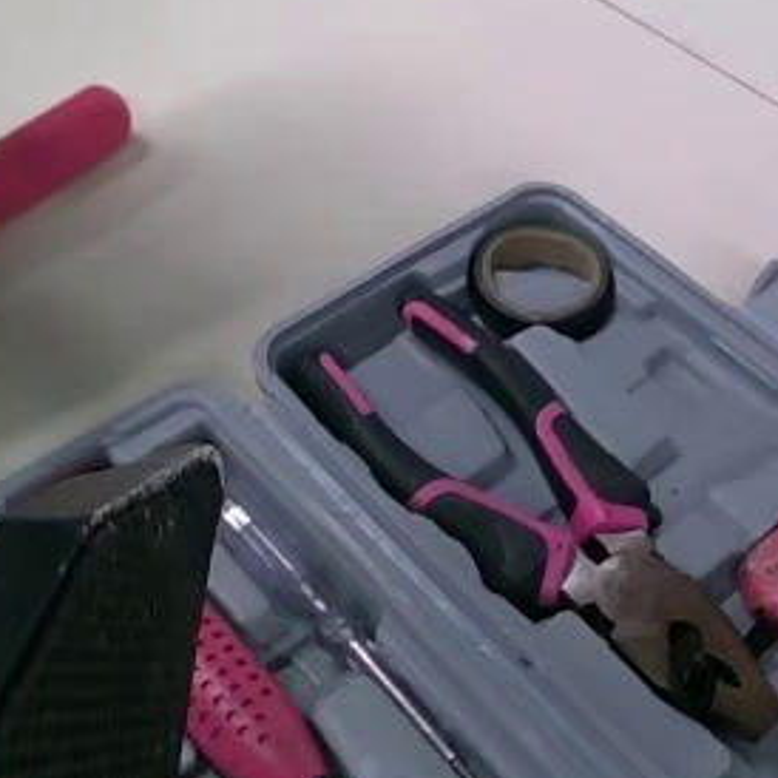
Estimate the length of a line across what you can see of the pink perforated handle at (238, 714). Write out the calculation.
True span ≈ 2.1 cm
Edge pixels: (200, 747), (278, 681)
Apparent span = √((278 − 200)² + (747 − 681)²) = 102 px
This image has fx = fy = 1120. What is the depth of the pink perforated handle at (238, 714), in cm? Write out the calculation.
Depth = focal length × true span / apparent span = 1120 × 2.1 / 102 = 23.1 cm
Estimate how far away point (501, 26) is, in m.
0.440
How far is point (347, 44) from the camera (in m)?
0.427
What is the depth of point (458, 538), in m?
0.278
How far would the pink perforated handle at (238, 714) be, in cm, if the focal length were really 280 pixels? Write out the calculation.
Depth = focal length × true span / apparent span = 280 × 2.1 / 102 = 5.8 cm
